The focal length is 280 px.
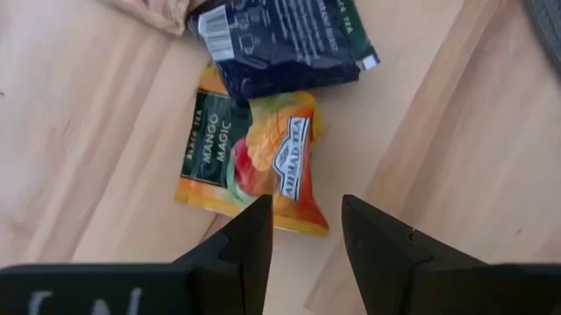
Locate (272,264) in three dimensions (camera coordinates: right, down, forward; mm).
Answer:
(-5, 49, 132)

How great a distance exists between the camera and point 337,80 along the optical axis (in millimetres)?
110

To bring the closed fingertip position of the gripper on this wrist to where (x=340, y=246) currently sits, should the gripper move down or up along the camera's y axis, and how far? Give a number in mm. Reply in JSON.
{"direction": "down", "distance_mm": 20}

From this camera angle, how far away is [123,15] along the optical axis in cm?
13.8

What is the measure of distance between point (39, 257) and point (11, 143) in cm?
6.1

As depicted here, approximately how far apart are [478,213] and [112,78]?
0.18m

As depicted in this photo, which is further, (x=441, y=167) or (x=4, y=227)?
(x=4, y=227)

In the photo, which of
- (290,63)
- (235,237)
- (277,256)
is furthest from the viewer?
(277,256)

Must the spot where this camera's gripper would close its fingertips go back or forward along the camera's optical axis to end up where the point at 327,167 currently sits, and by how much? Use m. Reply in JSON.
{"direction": "forward", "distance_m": 0.020}

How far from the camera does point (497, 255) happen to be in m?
0.12

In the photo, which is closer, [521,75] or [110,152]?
[521,75]

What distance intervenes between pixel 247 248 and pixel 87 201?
0.390ft

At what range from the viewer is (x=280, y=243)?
0.433 ft

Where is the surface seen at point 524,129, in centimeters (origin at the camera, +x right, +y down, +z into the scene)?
(10.3, -1.3, 12.0)

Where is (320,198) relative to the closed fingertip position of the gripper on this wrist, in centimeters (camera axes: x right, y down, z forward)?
(0.7, -0.2, 2.0)

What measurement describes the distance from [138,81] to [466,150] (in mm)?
156

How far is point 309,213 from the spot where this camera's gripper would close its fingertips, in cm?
0.4

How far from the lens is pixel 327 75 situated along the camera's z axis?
0.358ft

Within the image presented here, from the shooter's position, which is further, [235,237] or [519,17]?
[519,17]

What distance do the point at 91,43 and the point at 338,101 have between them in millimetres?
126

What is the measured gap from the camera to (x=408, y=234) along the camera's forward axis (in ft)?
0.23

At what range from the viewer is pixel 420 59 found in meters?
0.12

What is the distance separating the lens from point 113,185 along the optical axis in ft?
0.46

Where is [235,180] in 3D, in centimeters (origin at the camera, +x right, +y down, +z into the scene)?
(-2.1, 0.9, 12.7)

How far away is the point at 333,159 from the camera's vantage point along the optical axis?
0.422 ft

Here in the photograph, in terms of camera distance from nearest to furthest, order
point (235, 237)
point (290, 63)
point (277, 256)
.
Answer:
point (235, 237) → point (290, 63) → point (277, 256)

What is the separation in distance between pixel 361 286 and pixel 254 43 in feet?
0.31
